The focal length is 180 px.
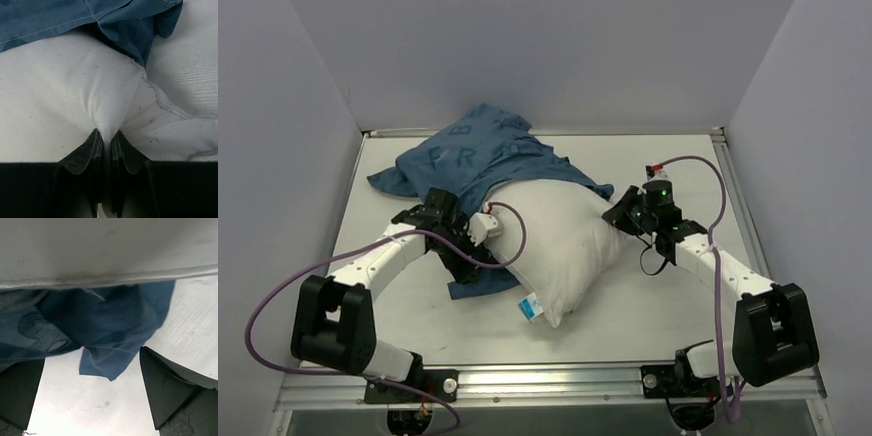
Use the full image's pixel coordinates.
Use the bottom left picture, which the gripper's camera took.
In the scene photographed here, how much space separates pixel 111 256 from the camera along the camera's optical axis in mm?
162

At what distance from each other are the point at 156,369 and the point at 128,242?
11.2 centimetres

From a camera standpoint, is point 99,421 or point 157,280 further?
point 99,421

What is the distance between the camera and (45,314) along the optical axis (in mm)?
165

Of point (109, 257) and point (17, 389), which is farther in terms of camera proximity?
point (109, 257)

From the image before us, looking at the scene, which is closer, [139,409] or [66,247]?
[66,247]

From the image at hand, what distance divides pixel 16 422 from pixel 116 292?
129 millimetres

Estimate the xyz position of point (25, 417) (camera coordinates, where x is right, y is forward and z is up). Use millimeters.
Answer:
(-52, 108, -57)

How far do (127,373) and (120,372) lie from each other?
17 millimetres

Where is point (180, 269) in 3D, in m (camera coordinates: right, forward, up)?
(0.068, 0.176, 0.055)

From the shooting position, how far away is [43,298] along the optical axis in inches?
6.37

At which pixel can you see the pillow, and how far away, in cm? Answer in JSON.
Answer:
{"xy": [90, 250], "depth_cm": 15.7}

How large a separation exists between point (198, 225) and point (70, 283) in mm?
124

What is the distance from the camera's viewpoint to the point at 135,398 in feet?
0.803

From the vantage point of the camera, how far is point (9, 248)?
0.484 ft

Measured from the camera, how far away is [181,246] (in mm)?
167

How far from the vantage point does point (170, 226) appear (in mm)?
158

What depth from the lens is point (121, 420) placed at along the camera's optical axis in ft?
0.845
